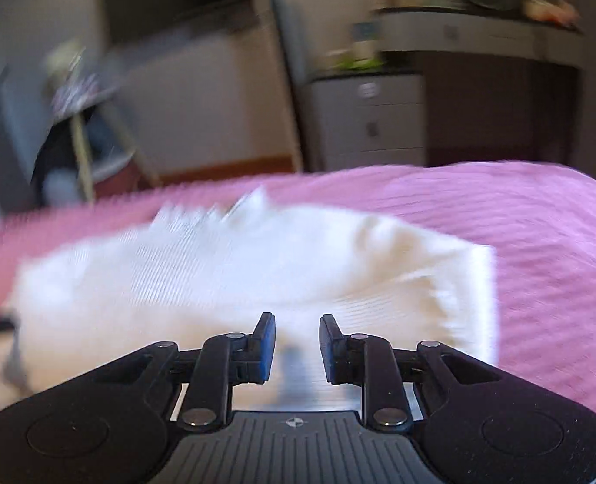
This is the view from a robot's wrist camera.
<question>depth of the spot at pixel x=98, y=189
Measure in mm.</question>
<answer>1616 millimeters</answer>
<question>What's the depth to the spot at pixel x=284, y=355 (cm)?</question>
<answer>16.9 centimeters</answer>
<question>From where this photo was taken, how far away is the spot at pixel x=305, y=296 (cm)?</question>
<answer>20.9 centimeters</answer>
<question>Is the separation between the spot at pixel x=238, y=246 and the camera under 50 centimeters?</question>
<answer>Yes</answer>
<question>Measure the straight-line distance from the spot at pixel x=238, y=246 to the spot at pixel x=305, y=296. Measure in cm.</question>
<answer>8.5 centimeters</answer>
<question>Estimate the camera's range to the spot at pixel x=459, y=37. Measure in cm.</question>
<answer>85.2 centimeters</answer>
